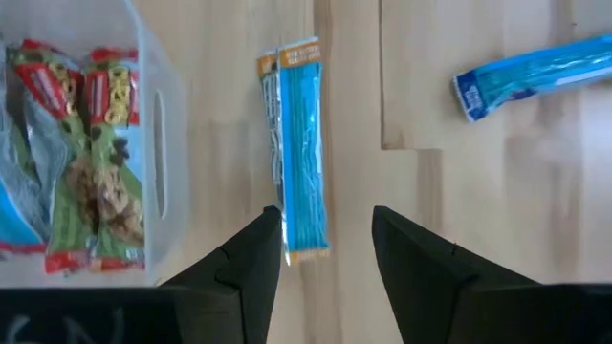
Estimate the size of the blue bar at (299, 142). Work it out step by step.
Real size ≈ 13.1 cm
Edges: (287, 44), (313, 255)
Size in the image = √((313 - 287)² + (255 - 44)²) = 213 px
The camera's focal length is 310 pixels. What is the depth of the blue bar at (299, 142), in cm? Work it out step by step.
Distance from the camera = focal length × real size / size in the image = 310 × 13.1 / 213 = 19.1 cm
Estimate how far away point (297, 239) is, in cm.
18.6
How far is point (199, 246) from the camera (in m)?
0.20
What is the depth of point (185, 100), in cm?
19.9
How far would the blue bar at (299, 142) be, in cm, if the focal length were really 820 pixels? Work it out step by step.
Distance from the camera = focal length × real size / size in the image = 820 × 13.1 / 213 = 50.4 cm
